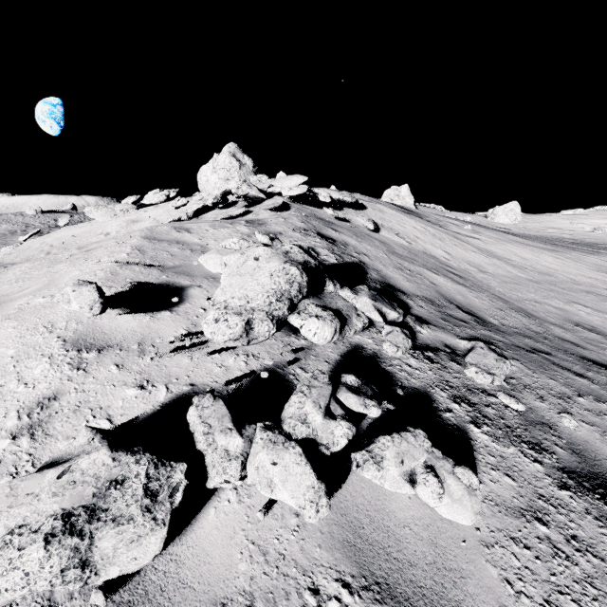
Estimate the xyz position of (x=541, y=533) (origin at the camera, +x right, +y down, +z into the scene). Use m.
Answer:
(1.83, 1.77, 2.34)

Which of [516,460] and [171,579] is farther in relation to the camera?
[516,460]

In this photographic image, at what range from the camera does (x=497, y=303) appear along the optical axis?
7.65 meters

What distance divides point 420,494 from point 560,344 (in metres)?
6.05

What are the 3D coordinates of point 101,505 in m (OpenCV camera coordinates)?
(-1.12, 1.12, 1.68)

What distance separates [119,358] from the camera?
3113mm

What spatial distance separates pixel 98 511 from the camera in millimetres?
1662

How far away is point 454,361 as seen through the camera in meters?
4.25

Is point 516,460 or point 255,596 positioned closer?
point 255,596

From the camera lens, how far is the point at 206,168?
15867 mm

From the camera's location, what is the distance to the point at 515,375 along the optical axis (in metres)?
4.25

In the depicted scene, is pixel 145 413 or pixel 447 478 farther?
pixel 145 413

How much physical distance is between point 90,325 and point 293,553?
3.13 metres

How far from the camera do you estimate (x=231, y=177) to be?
15789 mm

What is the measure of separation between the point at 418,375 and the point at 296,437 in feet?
7.04

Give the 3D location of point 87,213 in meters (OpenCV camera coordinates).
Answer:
(-11.41, -4.74, 16.05)

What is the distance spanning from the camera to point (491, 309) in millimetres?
7105

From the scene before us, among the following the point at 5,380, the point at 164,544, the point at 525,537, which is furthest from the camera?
the point at 5,380

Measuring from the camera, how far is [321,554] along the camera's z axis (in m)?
1.96

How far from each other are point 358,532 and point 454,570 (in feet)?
2.14

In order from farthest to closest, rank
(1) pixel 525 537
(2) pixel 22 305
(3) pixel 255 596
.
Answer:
1. (2) pixel 22 305
2. (1) pixel 525 537
3. (3) pixel 255 596

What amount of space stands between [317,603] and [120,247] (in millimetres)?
6466

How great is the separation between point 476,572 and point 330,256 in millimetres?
5583
